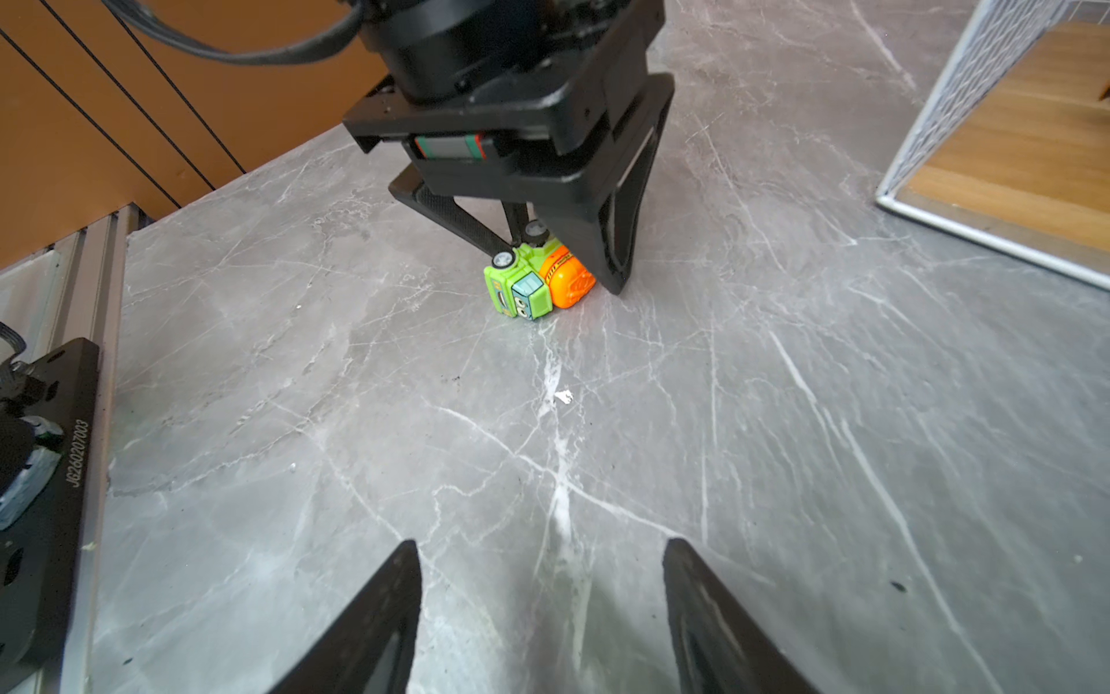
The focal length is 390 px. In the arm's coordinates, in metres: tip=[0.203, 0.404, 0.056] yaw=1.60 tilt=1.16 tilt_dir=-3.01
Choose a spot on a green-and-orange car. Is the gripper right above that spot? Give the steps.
Green-and-orange car: pixel (528, 288)
Spot straight below the gripper: (565, 587)
Error right in the picture ≈ -0.009 m
Error up in the picture ≈ 0.108 m
Picture right, in the arm's axes = (cos(yaw), sin(yaw)) = (cos(1.60), sin(1.60)) = (-0.029, 1.000)
Picture up, in the arm's axes = (-sin(yaw), cos(yaw)) = (-1.000, -0.029)
Move = error right * picture right + error up * picture up = -0.009 * (-0.029, 1.000) + 0.108 * (-1.000, -0.029) = (-0.108, -0.012) m
New position = tip + move = (0.203, 0.404) + (-0.108, -0.012) = (0.095, 0.392) m
Distance to move = sqrt((-0.108)^2 + (-0.012)^2) = 0.109 m
Lined up (within 0.02 m)? 0.109 >= 0.02, so no
